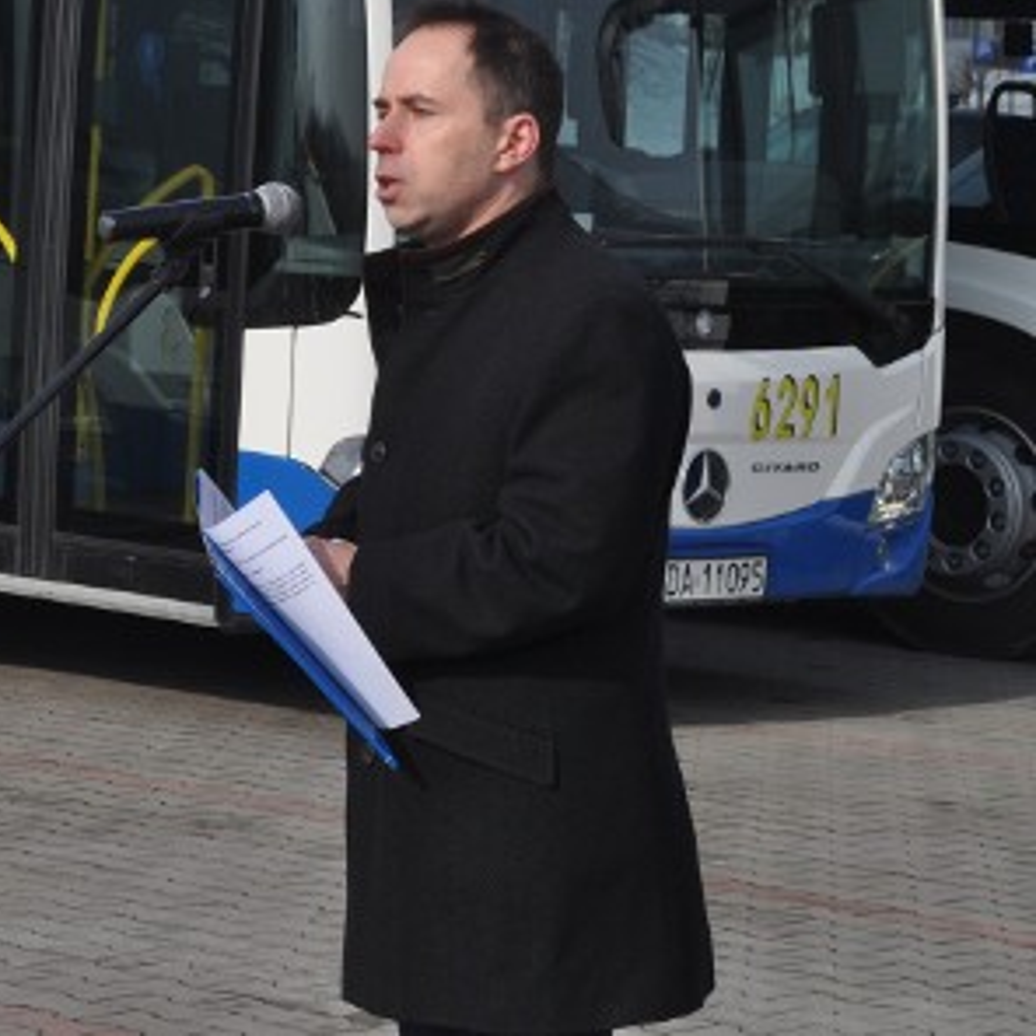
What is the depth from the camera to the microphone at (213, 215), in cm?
703.6
